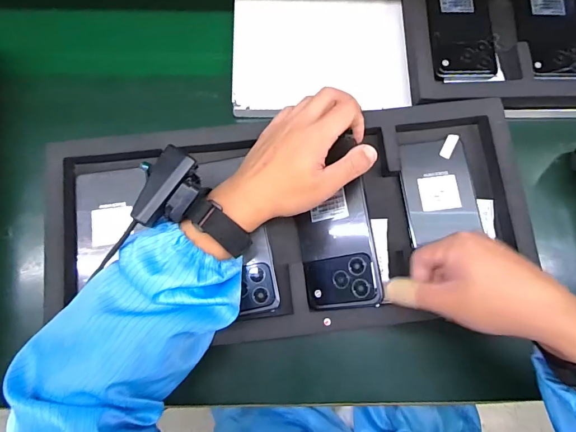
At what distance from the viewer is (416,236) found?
0.380 metres

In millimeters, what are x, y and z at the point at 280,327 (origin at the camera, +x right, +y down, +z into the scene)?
(-7, 106, 349)

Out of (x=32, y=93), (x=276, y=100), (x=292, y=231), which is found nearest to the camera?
(x=292, y=231)

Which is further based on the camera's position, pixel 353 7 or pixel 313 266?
pixel 353 7

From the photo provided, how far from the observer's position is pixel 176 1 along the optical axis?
0.705 m

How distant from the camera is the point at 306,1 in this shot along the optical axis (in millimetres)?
471

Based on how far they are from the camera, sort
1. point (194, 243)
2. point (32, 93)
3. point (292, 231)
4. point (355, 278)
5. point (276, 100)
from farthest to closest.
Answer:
point (32, 93), point (276, 100), point (292, 231), point (355, 278), point (194, 243)

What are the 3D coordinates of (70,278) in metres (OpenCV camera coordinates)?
(-0.213, 0.061, 0.359)

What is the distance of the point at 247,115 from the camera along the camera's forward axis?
17.11 inches

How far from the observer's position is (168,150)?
30.6cm

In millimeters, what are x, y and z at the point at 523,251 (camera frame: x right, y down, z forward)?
(238, 36, 370)

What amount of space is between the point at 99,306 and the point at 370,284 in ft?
0.737

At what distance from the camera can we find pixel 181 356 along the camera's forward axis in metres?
0.300

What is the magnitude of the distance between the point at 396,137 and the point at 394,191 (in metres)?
0.058

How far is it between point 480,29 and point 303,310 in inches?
15.67

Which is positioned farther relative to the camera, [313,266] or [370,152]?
[313,266]

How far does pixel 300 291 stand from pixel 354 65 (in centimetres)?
29.1

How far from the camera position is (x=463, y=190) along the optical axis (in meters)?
0.391

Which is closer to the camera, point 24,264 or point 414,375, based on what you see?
point 414,375

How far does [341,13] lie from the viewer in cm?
47.0

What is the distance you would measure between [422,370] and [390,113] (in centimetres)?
28.6

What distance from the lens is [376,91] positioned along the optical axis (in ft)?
1.479

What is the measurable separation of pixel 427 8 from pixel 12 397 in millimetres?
553
